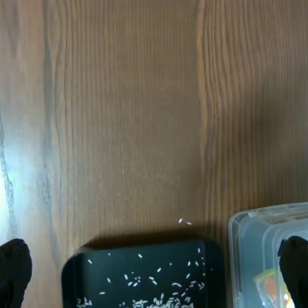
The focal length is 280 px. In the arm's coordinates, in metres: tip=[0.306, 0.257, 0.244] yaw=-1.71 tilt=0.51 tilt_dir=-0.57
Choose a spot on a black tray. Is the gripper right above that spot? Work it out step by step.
Black tray: at (102, 273)
Where the gripper would land: (104, 181)
Offset right in the picture ~ -0.004 m
Offset up in the picture ~ -0.112 m
Picture right, in the arm's axes = (cos(yaw), sin(yaw)) = (cos(-1.71), sin(-1.71)) = (-0.139, -0.990)
Picture up, in the arm's axes = (-sin(yaw), cos(yaw)) = (0.990, -0.139)
Move = offset right * picture right + offset up * picture up = -0.004 * (-0.139, -0.990) + (-0.112) * (0.990, -0.139) = (-0.110, 0.020) m
Target = tip + move = (0.306, 0.257) + (-0.110, 0.020) = (0.196, 0.277) m
Length of the move = sqrt((-0.110)**2 + 0.020**2) = 0.112 m
Lined up (within 0.02 m)? 0.112 >= 0.02, so no
